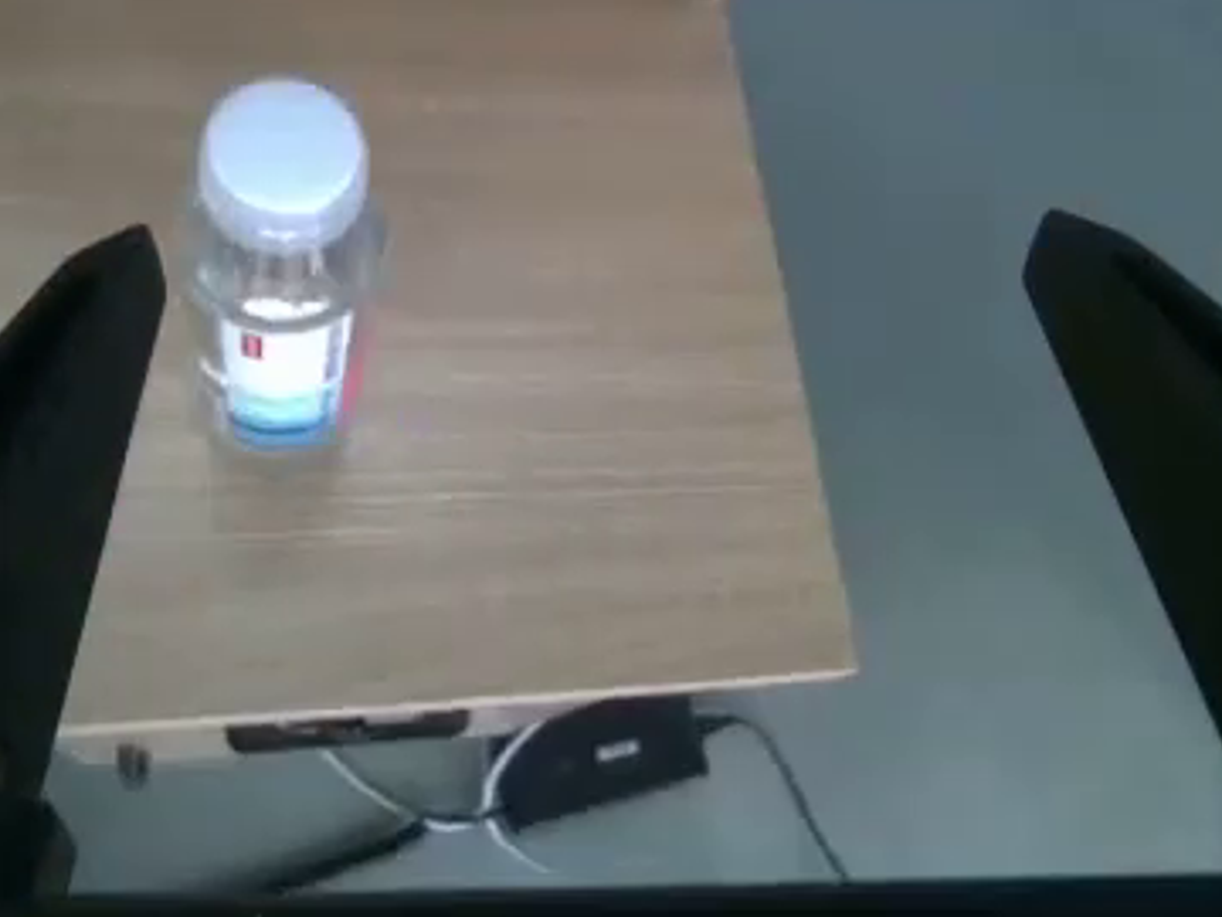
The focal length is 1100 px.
Prompt: How much jaw opening does the white cap require?
a. 11mm
b. 44mm
c. 86mm
d. 22mm
Response: b. 44mm

Prompt: What's the depth to the white cap?
a. 293mm
b. 589mm
Response: a. 293mm

